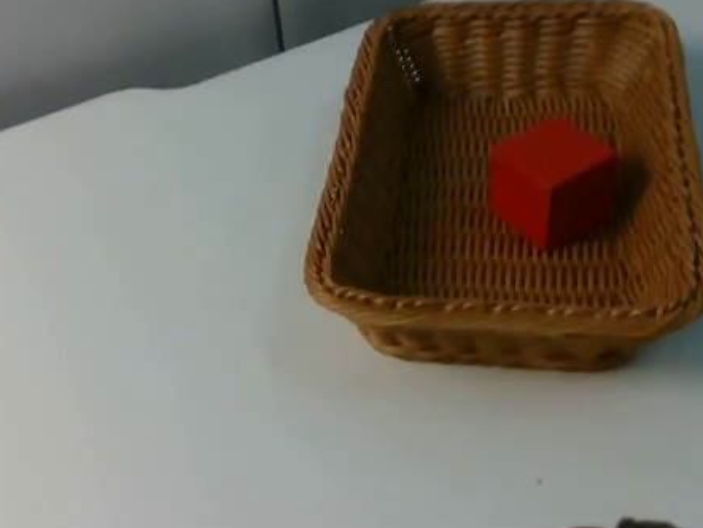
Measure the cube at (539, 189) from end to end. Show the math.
Actual size ≈ 7.8 cm
Edges: (493, 213), (615, 152)
Size in the image = √((615 − 493)² + (213 − 152)²) = 136 px
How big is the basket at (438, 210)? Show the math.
Actual size ≈ 20.0 cm
Edges: (326, 185), (702, 185)
Size in the image = 702 − 326 = 376 px
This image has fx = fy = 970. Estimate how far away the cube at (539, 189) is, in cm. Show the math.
Distance = focal length × actual size ÷ size in the image = 970 × 7.8 ÷ 136 = 55.6 cm
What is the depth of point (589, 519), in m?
0.458
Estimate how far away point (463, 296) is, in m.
0.562
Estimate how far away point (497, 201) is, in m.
0.590
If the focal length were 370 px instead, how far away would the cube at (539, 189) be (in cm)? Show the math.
Distance = focal length × actual size ÷ size in the image = 370 × 7.8 ÷ 136 = 21.2 cm
